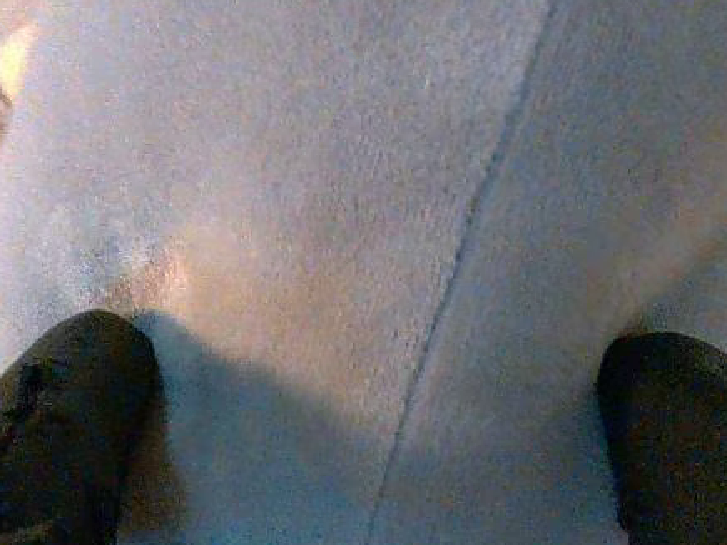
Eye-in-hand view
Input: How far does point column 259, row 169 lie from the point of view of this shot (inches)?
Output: roughly 3.3 inches
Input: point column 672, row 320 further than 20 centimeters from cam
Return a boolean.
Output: false
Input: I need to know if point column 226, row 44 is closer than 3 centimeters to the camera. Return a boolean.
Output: false
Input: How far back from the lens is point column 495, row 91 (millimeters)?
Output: roughly 72 millimeters
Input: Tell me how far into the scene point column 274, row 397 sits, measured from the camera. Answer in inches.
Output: roughly 3.4 inches
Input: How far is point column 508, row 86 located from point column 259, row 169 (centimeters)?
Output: roughly 3.2 centimeters
